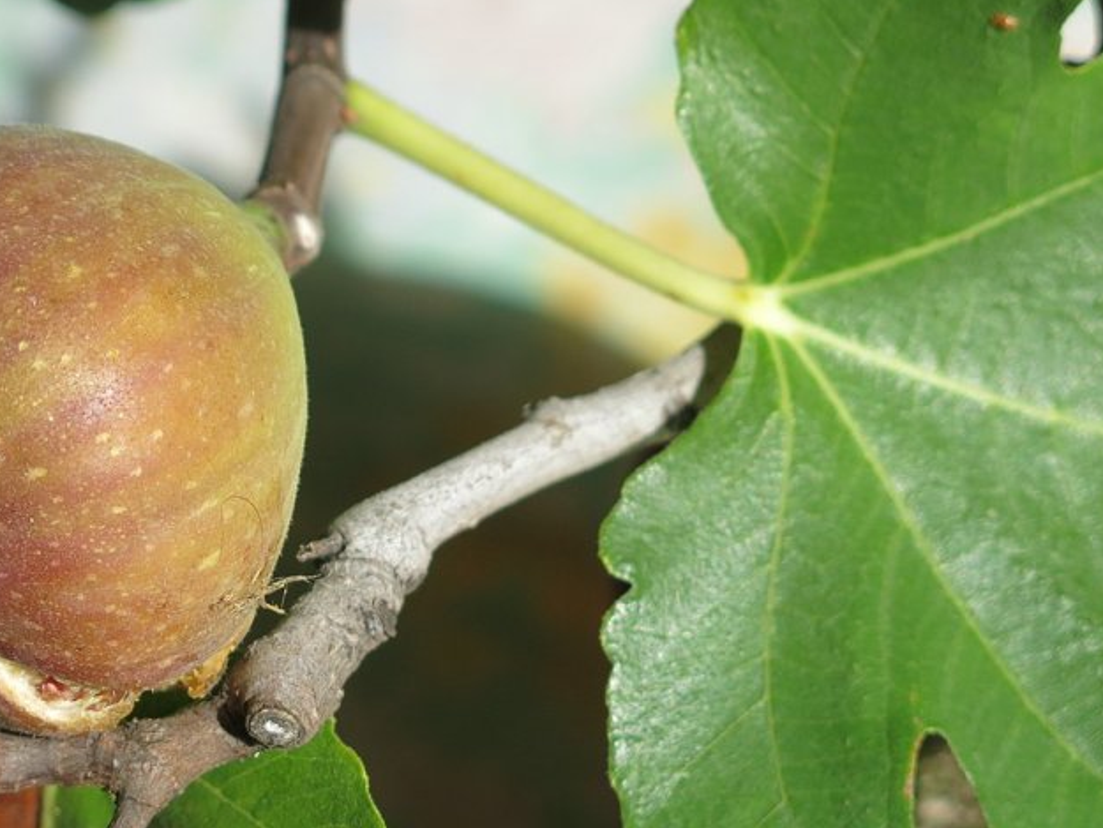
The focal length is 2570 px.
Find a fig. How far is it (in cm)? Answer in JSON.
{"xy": [45, 429], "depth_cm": 18.6}
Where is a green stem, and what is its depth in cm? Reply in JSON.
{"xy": [542, 207], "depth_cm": 24.6}
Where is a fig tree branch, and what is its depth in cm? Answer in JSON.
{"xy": [383, 581], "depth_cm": 20.4}
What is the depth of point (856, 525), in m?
0.23
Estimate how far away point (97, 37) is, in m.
0.32
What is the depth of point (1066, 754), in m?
0.22
